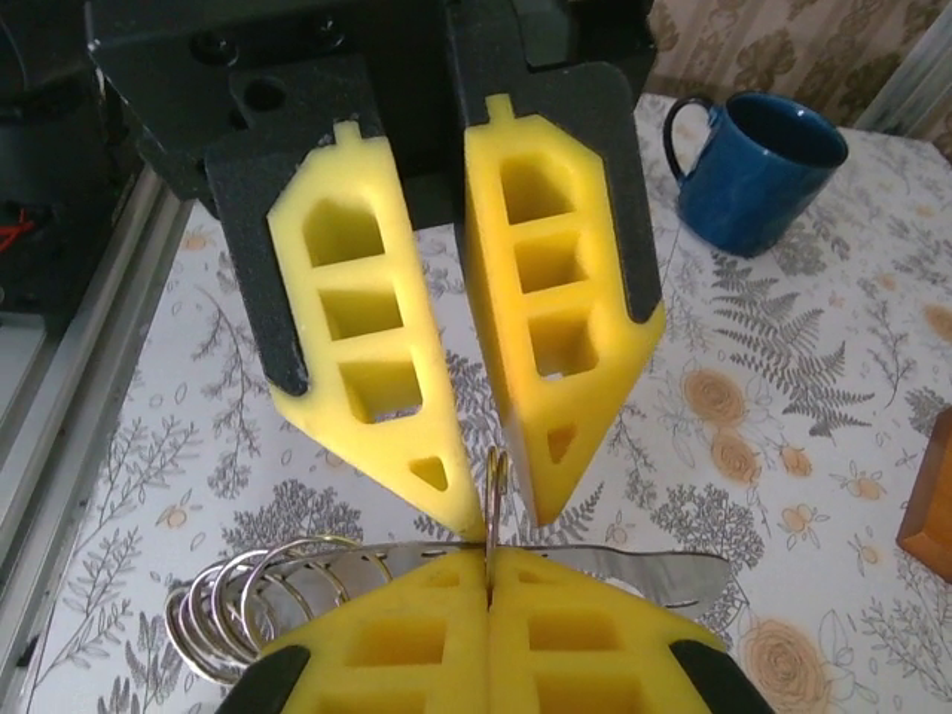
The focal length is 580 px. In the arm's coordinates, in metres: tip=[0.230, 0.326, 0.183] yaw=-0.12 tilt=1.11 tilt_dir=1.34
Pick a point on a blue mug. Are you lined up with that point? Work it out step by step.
Blue mug: at (778, 167)
Going straight down, the gripper lands at: (390, 712)
Offset right in the image ~ 0.216 m
Offset up in the image ~ 0.291 m
Image right, in the arm's axes = (cos(yaw), sin(yaw)) = (cos(-0.12), sin(-0.12)) = (0.993, -0.120)
Image up, in the arm's axes = (-sin(yaw), cos(yaw)) = (0.120, 0.993)
Move = offset right * image right + offset up * image up = 0.216 * (0.993, -0.120) + 0.291 * (0.120, 0.993) = (0.249, 0.263) m
New position = tip + move = (0.230, 0.326) + (0.249, 0.263) = (0.479, 0.589) m
Distance to move = sqrt(0.249**2 + 0.263**2) = 0.362 m
Lined up (within 0.02 m)? 0.362 >= 0.02, so no
